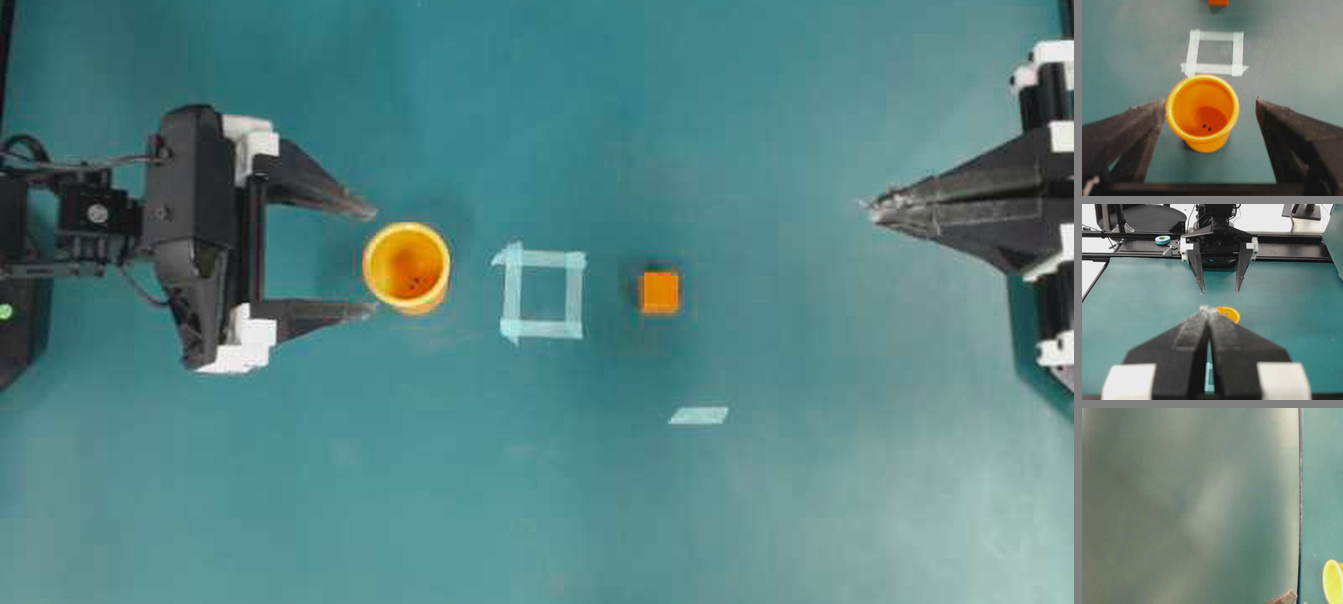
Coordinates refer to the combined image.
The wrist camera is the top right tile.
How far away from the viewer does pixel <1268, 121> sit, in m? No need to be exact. 0.14 meters
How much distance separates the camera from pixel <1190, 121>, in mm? 248 millimeters
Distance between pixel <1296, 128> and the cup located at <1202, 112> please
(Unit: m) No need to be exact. 0.15 meters
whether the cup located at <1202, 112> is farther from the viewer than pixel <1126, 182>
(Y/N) Y
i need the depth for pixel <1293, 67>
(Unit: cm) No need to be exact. 28 centimeters
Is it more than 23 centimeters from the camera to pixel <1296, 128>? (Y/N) N
